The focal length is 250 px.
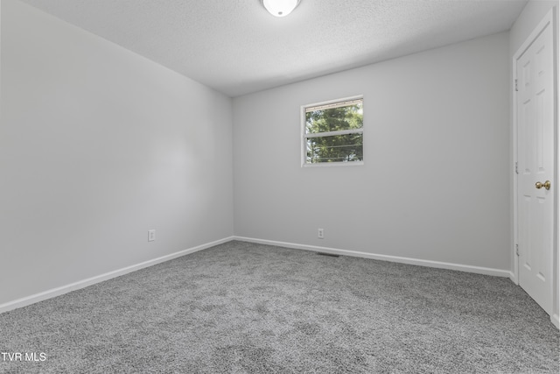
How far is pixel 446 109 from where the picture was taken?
2842 millimetres

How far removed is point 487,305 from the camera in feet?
6.57

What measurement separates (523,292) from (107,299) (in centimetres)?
361

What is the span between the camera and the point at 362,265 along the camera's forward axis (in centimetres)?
302

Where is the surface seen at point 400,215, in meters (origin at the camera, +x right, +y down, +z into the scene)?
(1.48, 0.35, 3.12)

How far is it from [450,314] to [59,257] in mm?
3307

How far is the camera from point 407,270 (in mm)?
2844

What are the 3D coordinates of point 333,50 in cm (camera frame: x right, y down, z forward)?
(62, -156, 291)

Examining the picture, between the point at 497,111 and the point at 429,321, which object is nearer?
the point at 429,321

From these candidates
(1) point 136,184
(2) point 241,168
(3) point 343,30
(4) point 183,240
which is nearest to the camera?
(3) point 343,30

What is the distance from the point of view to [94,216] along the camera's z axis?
257 centimetres

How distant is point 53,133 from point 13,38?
0.77m

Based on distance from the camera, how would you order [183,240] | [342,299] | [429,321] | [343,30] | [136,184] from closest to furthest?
1. [429,321]
2. [342,299]
3. [343,30]
4. [136,184]
5. [183,240]

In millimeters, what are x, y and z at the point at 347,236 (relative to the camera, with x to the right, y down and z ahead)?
(927, 682, 3473)

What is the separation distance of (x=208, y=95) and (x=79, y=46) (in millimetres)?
1754

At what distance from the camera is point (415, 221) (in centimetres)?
303

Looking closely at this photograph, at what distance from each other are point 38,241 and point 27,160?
0.69 metres

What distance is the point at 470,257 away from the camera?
2752 mm

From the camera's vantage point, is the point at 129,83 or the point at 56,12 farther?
the point at 129,83

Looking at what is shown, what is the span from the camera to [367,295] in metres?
2.22

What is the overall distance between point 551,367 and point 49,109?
394cm

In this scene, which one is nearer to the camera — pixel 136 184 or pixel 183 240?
pixel 136 184

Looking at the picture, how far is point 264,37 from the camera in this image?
2635mm
